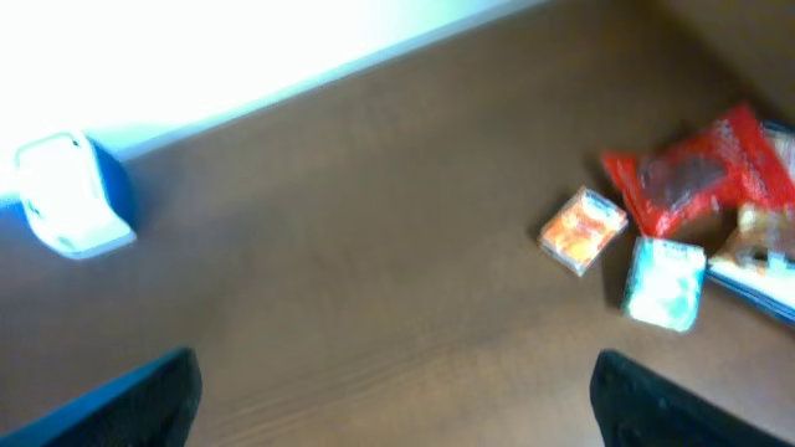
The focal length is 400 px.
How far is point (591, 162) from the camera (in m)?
0.48
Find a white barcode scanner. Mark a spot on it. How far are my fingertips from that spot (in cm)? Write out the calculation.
Where the fingertips would meet: at (393, 370), depth ≈ 9.5 cm
White barcode scanner: at (72, 181), depth ≈ 46.5 cm
Ahead = object depth − fingertip depth = 46.5 − 9.5 = 37.0 cm
Right of the fingertips ≈ -37.4 cm
Down from the fingertips ≈ -8.2 cm
Straight-line distance = √(ahead² + right² + down²) = √(37.0² + (-37.4)² + (-8.2)²) = 53.2 cm
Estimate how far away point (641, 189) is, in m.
0.42
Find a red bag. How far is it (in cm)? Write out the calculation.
Location: (718, 171)
Opposite edges: (626, 205), (774, 151)
Span in pixels = √((774 − 626)² + (205 − 151)²) = 158 px
Actual span ≈ 15.6 cm
Distance = focal length × actual span / span in pixels = 400 × 15.6 / 158 = 39.5 cm
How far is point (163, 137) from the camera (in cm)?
57.0
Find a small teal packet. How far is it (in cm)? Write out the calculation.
Location: (668, 262)
Opposite edges: (656, 325), (673, 242)
Span in pixels = √((673 − 656)² + (325 − 242)²) = 85 px
Actual span ≈ 8.1 cm
Distance = focal length × actual span / span in pixels = 400 × 8.1 / 85 = 38.1 cm
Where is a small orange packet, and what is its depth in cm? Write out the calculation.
Location: (589, 221)
Opposite edges: (556, 258), (608, 200)
Span in pixels = √((608 − 556)² + (258 − 200)²) = 78 px
Actual span ≈ 8.2 cm
Distance = focal length × actual span / span in pixels = 400 × 8.2 / 78 = 42.1 cm
